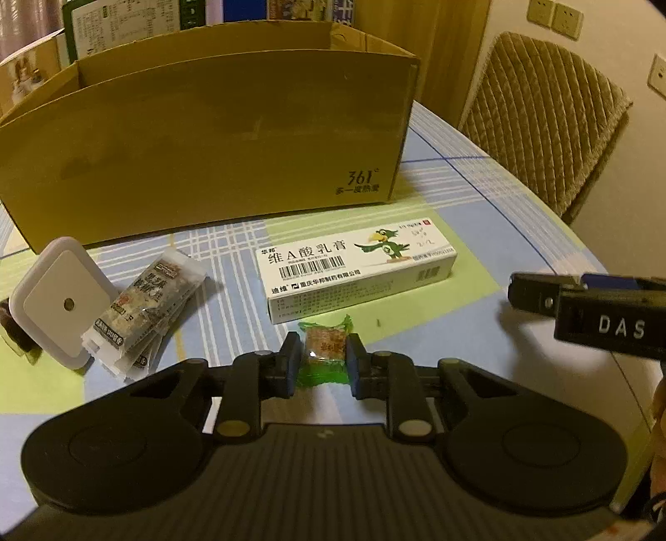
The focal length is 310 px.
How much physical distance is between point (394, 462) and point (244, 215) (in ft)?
0.71

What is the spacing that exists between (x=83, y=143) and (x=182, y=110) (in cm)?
7.4

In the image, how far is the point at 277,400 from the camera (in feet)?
0.50

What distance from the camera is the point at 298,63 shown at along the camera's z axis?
0.15m

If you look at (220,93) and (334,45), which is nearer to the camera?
(220,93)

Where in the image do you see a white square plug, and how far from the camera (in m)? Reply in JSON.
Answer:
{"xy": [58, 304], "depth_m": 0.130}

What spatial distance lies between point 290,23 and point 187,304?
328 millimetres

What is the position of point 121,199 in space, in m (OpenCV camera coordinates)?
(-0.148, -0.047, 0.189)

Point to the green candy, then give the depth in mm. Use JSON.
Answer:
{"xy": [324, 357], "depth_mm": 144}

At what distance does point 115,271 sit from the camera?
7.81 inches

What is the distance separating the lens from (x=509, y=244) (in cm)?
24.5

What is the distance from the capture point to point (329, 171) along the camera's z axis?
22.4 centimetres

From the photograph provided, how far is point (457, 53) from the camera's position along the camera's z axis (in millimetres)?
702

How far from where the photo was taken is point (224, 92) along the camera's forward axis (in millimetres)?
156

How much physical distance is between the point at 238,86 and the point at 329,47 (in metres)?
0.24

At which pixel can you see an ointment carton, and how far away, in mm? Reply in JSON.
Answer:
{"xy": [358, 271], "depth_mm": 180}

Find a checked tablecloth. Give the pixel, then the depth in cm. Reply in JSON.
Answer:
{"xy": [479, 217], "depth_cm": 26.8}

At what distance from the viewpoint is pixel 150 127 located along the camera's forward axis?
0.16 m

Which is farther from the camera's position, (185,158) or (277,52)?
(185,158)

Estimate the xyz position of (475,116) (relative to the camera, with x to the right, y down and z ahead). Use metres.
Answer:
(0.442, -0.430, 0.754)

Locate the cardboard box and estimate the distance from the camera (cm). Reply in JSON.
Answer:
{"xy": [208, 146], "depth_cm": 18.1}

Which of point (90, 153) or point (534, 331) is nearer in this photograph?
point (90, 153)
